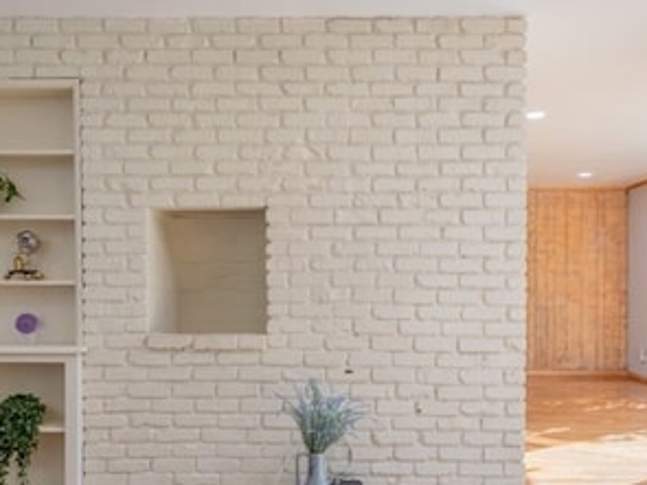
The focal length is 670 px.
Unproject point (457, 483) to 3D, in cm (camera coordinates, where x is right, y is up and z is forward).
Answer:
(64, -116, 312)

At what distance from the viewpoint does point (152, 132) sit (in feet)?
10.9

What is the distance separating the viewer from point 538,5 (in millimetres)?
3112

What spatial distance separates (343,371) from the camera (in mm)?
3195

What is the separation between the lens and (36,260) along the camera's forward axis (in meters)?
3.48

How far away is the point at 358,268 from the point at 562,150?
12.4ft

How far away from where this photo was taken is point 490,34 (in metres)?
3.24

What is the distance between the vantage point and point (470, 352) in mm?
3162

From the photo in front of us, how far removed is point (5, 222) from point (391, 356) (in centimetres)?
209

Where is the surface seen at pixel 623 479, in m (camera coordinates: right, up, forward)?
(1.75, -1.39, 3.77)

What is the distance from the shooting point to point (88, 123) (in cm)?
333

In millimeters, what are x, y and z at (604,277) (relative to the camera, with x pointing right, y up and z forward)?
(3534, -455, 8314)

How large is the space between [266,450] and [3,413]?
1.27 meters

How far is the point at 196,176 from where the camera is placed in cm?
329

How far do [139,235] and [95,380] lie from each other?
0.74 meters

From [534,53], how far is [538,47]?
11cm

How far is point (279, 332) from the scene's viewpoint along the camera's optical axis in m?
3.21

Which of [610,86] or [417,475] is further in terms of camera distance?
[610,86]

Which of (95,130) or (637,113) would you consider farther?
(637,113)

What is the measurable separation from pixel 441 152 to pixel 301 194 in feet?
2.30
